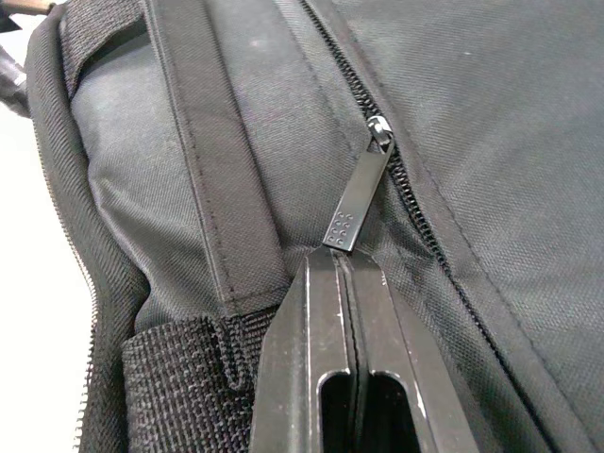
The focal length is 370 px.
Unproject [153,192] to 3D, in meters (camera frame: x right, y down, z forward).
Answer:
(-0.043, -0.009, 0.107)

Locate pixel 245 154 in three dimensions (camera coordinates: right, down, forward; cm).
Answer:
(-1.6, -2.1, 11.0)

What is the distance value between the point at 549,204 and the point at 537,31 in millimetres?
65

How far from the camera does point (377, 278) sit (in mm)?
73

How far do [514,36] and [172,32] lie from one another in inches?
4.42

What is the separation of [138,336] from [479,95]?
0.11m

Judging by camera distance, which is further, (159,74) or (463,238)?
(159,74)

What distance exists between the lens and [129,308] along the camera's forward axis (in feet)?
0.32

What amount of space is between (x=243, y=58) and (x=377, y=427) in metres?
0.12

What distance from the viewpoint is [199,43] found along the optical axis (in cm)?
12.4

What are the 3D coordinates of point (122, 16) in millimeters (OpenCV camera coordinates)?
(-63, -74, 129)

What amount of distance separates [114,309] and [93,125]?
66mm

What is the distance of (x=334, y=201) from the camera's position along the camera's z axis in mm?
103

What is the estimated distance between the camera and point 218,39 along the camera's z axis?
130 millimetres

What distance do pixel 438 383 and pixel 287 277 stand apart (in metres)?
0.05

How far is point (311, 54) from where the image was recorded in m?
0.12

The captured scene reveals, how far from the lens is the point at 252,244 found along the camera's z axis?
9.6cm

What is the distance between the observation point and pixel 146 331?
0.283 feet

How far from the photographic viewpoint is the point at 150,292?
9.8cm
